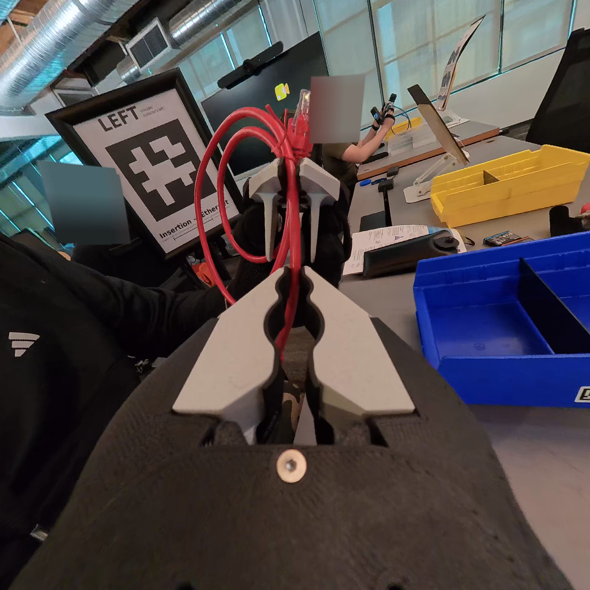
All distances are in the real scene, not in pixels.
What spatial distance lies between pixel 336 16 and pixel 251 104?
6.644 ft

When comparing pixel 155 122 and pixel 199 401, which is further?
pixel 155 122

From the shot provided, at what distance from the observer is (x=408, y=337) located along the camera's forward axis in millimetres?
426

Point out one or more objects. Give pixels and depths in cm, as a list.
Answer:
- blue bin [498,322]: 38.5 cm
- black pouch [411,252]: 59.3 cm

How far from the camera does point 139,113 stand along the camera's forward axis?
1.558 ft

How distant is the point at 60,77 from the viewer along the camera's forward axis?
395.7 cm

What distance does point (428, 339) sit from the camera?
34.4 centimetres

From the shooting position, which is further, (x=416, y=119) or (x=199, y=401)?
(x=416, y=119)

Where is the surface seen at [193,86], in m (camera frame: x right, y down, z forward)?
(-1.798, -3.681, 4.370)

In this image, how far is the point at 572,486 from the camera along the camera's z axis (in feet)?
0.734

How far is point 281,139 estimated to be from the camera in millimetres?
143

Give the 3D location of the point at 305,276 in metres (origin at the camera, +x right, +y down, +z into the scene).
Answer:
(0.005, -0.009, 0.123)

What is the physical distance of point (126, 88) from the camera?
0.455 m

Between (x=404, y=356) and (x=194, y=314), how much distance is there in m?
0.389

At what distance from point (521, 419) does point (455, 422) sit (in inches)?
12.66

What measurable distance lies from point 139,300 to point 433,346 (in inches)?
17.85

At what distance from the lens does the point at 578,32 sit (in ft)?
3.367

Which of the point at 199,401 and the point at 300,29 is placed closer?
the point at 199,401
